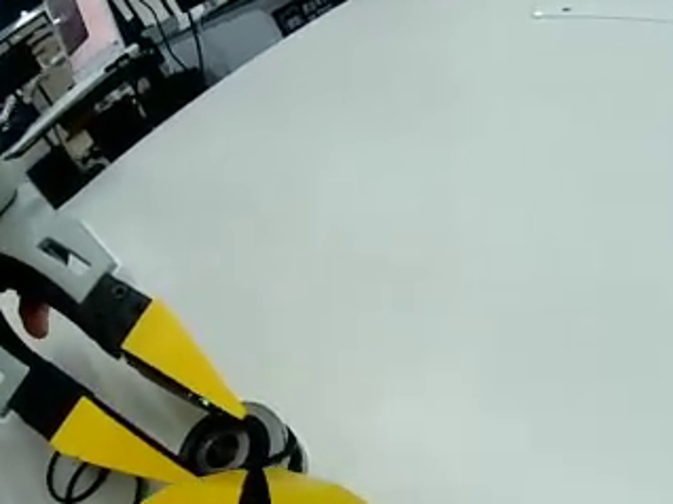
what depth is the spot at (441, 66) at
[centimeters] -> 35.0 centimeters
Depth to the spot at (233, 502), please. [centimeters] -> 8.3 centimeters
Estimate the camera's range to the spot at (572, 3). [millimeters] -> 366 millimeters
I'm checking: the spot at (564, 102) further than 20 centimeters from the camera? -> yes
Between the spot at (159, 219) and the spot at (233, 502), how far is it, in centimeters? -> 29.5 centimeters
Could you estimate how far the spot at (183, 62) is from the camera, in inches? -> 93.1 inches
